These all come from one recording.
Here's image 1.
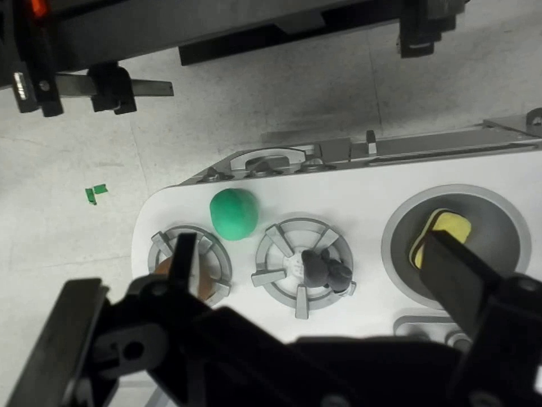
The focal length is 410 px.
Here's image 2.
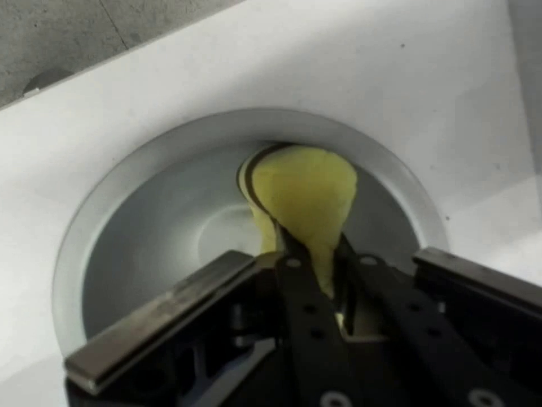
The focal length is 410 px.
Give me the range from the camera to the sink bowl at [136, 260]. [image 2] 18 centimetres
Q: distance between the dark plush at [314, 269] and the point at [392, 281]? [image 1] 10 centimetres
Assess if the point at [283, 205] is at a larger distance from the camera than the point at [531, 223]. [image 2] no
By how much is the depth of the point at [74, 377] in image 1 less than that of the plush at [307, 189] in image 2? 7 centimetres
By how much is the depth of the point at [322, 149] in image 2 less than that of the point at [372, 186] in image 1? 38 centimetres
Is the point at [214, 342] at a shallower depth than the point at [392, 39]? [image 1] yes
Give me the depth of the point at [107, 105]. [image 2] 15 centimetres
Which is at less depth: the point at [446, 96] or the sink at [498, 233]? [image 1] the sink at [498, 233]
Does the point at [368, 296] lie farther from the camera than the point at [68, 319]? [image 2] no
